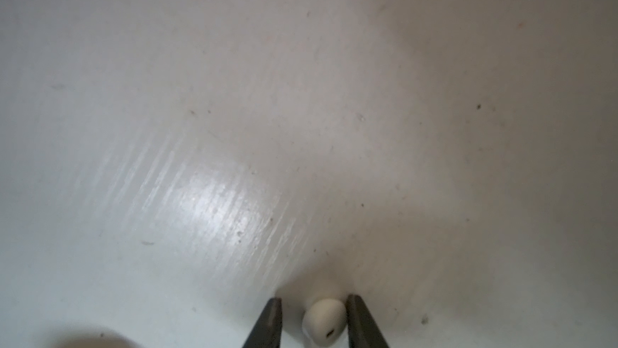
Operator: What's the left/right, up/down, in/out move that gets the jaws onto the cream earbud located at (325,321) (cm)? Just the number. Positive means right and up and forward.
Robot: +0.5, -0.2, -0.3
